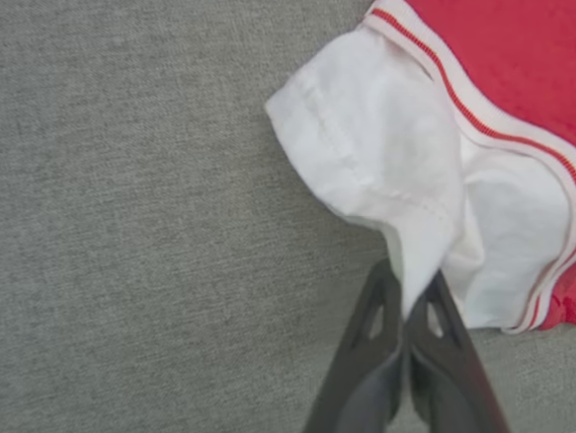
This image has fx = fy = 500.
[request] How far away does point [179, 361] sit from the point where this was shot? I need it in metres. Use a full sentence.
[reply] The scene depth at point [179, 361] is 0.165m.
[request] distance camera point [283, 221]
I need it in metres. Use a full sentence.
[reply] The camera sees point [283, 221] at a depth of 0.173m.
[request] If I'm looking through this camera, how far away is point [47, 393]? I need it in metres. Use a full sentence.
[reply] The depth of point [47, 393] is 0.161m.
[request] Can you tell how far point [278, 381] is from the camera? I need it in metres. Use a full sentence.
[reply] The picture puts point [278, 381] at a depth of 0.167m.
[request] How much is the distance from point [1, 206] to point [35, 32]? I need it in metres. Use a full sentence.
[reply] The real-world distance between point [1, 206] and point [35, 32] is approximately 0.056m.
